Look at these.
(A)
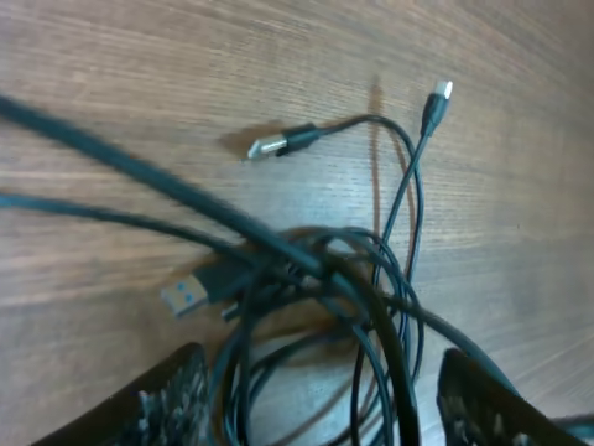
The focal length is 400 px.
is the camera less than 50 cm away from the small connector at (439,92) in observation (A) Yep
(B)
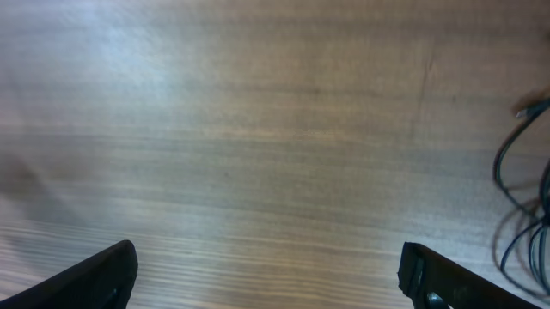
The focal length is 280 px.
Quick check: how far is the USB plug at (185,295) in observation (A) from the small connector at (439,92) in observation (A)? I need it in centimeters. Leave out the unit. 18.4
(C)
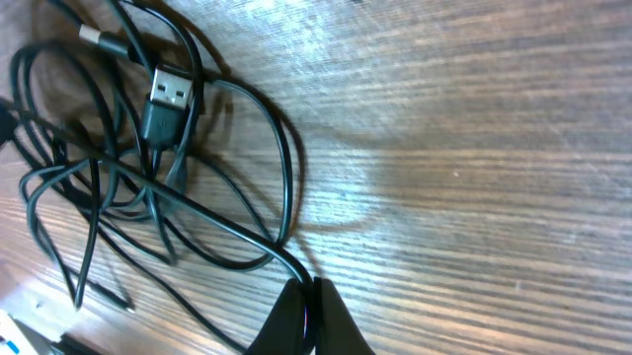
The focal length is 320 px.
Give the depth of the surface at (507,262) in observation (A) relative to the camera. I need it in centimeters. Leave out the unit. 30.4
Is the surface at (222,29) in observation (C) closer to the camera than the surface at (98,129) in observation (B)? Yep
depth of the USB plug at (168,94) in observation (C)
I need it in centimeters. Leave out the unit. 11.6
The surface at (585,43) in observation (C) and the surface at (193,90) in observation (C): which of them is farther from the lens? surface at (193,90) in observation (C)
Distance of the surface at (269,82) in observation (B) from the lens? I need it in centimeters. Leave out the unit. 27.5
